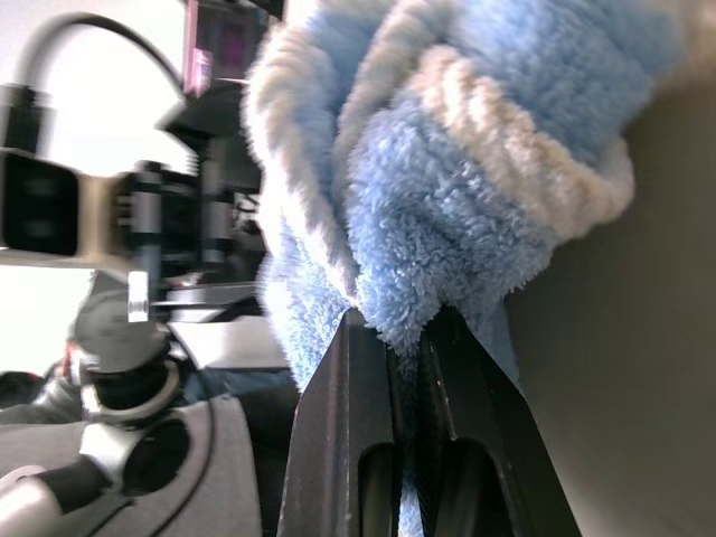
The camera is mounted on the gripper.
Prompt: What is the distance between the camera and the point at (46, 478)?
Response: Approximately 306 millimeters.

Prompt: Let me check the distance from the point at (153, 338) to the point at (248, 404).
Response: Approximately 492 millimeters.

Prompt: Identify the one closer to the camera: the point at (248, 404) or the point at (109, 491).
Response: The point at (109, 491).

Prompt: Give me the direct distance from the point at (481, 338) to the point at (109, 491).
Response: Approximately 350 millimeters.

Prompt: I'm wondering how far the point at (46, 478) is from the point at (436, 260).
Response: Approximately 360 millimeters.

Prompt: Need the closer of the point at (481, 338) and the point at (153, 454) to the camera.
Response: The point at (481, 338).

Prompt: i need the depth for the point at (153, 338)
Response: Approximately 300 millimeters.

